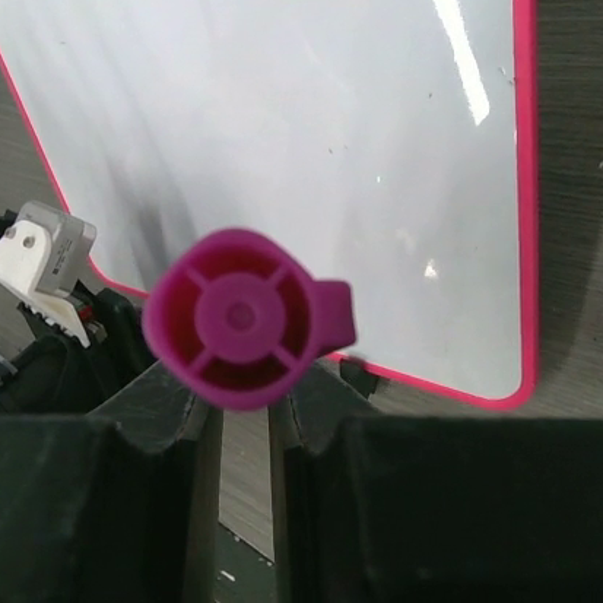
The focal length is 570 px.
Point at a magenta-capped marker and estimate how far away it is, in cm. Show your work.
Location: (237, 319)
Endpoints: (185, 253), (303, 371)
Apparent span = √((303 - 185)² + (371 - 253)²) = 167 px
Physical span ≈ 1.9 cm
Depth = focal length · physical span / apparent span = 570 · 1.9 / 167 = 6.5 cm
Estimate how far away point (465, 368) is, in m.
0.266
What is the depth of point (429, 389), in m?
0.287
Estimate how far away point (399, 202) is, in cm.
24.7
